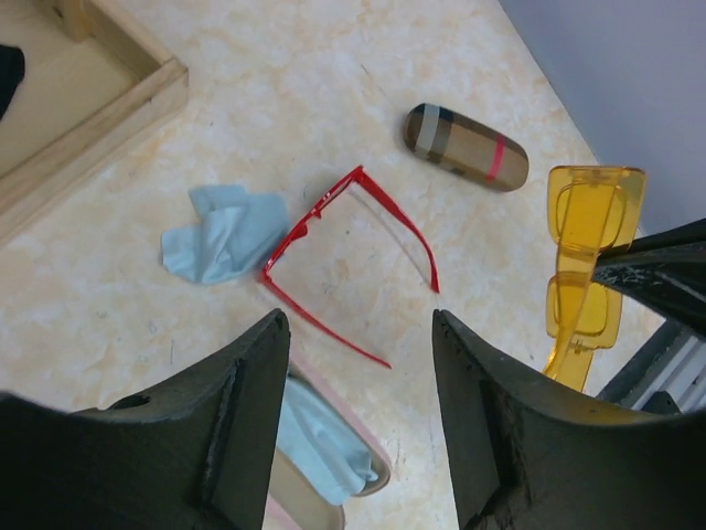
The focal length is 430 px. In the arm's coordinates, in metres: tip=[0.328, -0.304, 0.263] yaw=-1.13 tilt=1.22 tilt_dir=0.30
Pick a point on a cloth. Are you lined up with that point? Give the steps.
Cloth: pixel (244, 225)
Spot straight below the gripper: (264, 375)
Error right in the picture ~ -0.030 m
Error up in the picture ~ 0.129 m
Picture right, in the arm's axes = (cos(yaw), sin(yaw)) = (cos(-1.13), sin(-1.13)) = (0.427, -0.904)
Picture up, in the arm's axes = (-sin(yaw), cos(yaw)) = (0.904, 0.427)
Move = error right * picture right + error up * picture up = -0.030 * (0.427, -0.904) + 0.129 * (0.904, 0.427) = (0.104, 0.082) m
New position = tip + move = (0.328, -0.304) + (0.104, 0.082) = (0.432, -0.222) m
Distance to move = sqrt(0.104**2 + 0.082**2) = 0.132 m
Lined up (within 0.02 m)? 0.132 >= 0.02, so no
